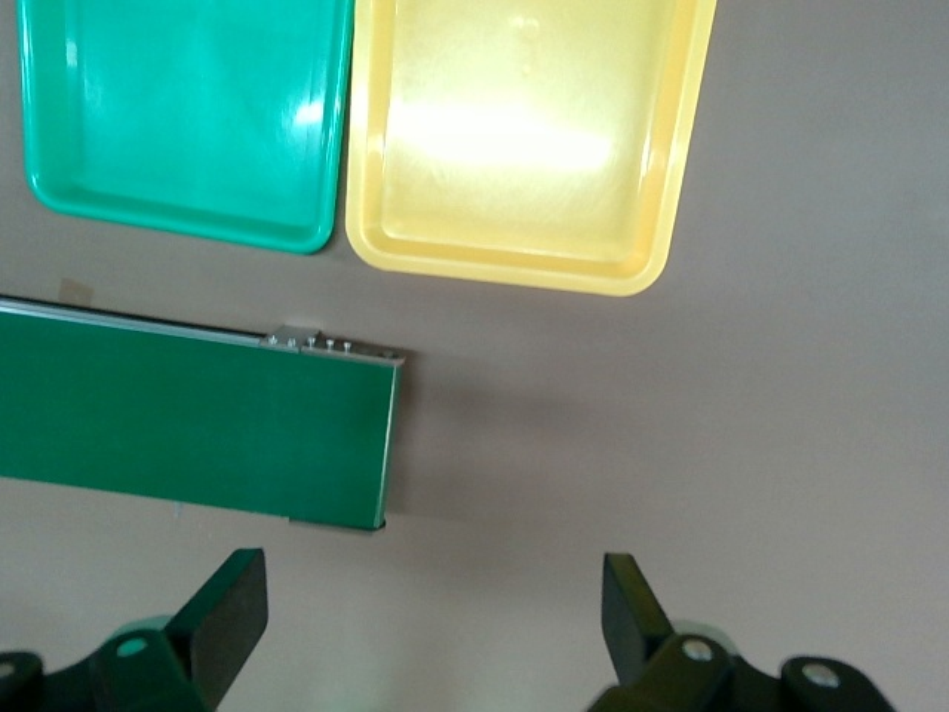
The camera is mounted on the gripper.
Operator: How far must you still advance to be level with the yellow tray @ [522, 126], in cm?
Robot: 33.1 cm ahead.
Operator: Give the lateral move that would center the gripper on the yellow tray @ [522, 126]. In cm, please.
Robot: Around 5.0 cm right.
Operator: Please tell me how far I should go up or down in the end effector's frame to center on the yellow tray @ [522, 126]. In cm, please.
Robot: Move 21.3 cm up.
